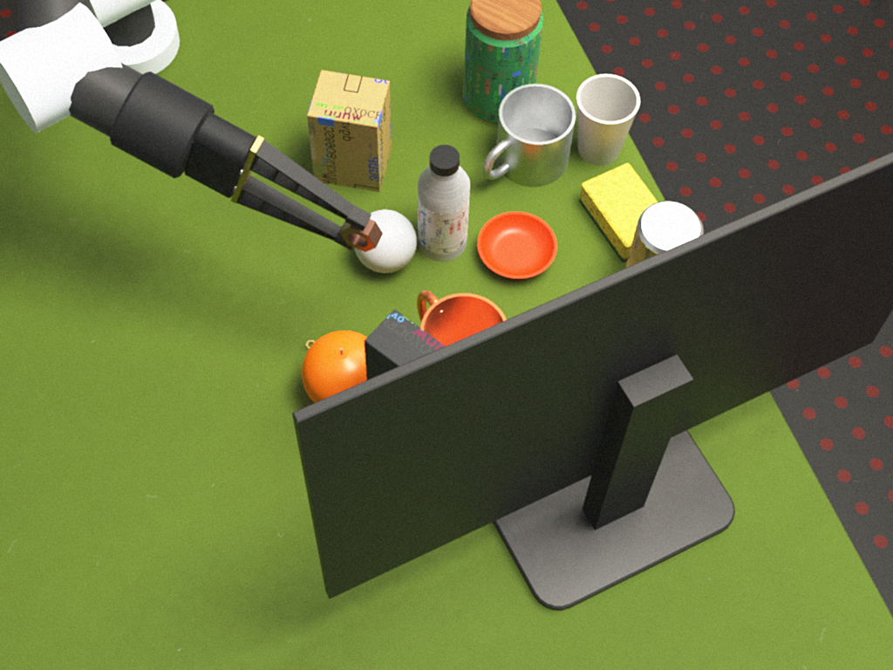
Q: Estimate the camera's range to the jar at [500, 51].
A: 1.43 metres
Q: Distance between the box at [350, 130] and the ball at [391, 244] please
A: 0.13 metres
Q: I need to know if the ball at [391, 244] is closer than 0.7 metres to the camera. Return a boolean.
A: False
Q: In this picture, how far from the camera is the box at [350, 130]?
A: 1.40 metres
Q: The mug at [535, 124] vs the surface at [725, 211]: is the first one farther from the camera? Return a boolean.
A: False
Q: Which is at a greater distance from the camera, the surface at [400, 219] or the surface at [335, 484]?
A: The surface at [400, 219]
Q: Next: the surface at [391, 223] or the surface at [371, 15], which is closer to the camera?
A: The surface at [391, 223]
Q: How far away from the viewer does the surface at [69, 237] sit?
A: 1.45 metres
